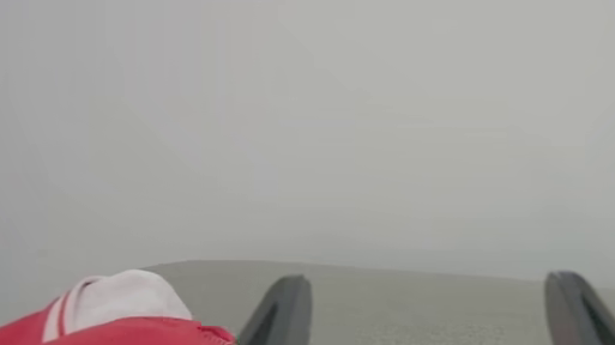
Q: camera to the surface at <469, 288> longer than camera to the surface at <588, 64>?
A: no
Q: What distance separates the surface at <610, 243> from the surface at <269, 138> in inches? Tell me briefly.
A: Roughly 15.1 inches.
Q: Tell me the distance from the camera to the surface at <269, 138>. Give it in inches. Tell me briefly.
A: About 25.1 inches.
